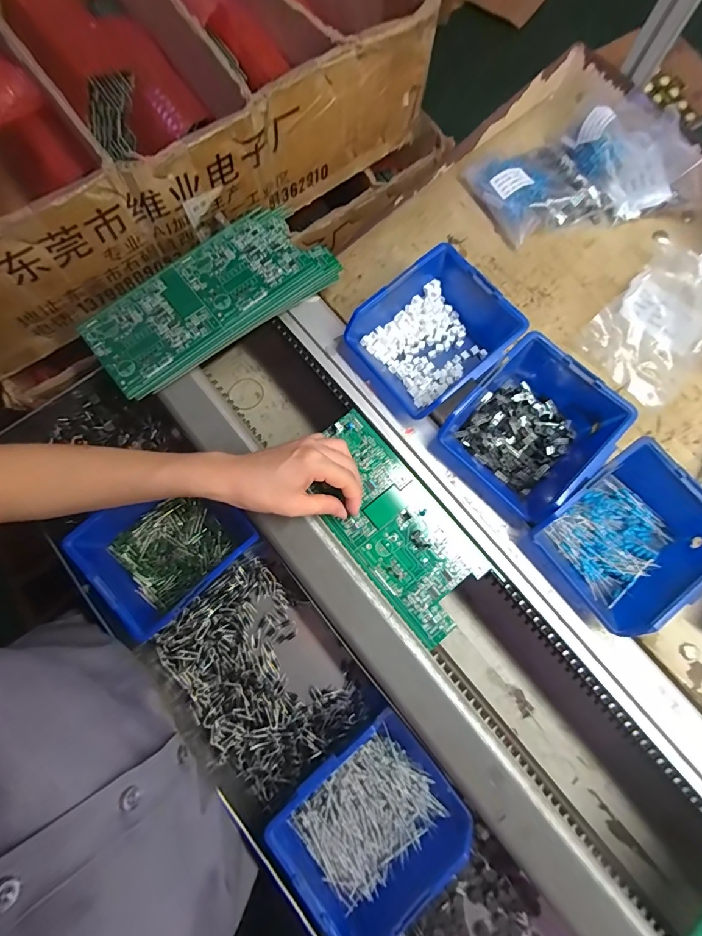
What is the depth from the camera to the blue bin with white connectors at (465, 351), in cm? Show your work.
Edge pixels: (371, 389), (488, 281)
Physical span across the view: about 15.4 cm
Apparent span = sqrt((488 - 371)^2 + (389 - 281)^2) = 159 px
Focal length: about 410 px
Depth = focal length * physical span / apparent span = 410 * 15.4 / 159 = 39.7 cm
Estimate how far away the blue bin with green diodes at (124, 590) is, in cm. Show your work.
Edge pixels: (119, 621), (243, 513)
Physical span across the view: about 15.8 cm
Apparent span = sqrt((243 - 119)^2 + (621 - 513)^2) = 164 px
Depth = focal length * physical span / apparent span = 410 * 15.8 / 164 = 39.5 cm
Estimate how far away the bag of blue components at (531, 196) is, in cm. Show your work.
Edge pixels: (485, 213), (585, 173)
Physical span across the view: about 11.9 cm
Apparent span = sqrt((585 - 485)^2 + (213 - 173)^2) = 108 px
Depth = focal length * physical span / apparent span = 410 * 11.9 / 108 = 45.2 cm
